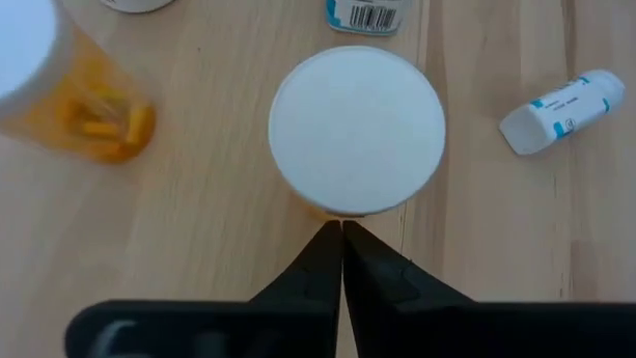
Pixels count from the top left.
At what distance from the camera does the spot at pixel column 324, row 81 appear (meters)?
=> about 0.085 m
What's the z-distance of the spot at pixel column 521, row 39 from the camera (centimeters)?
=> about 33.2 cm
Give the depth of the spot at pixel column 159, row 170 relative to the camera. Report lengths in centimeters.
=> about 14.6 cm
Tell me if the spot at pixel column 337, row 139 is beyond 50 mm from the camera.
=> yes
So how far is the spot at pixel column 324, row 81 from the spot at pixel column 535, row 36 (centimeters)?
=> about 34.8 cm
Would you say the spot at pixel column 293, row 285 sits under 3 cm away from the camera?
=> no
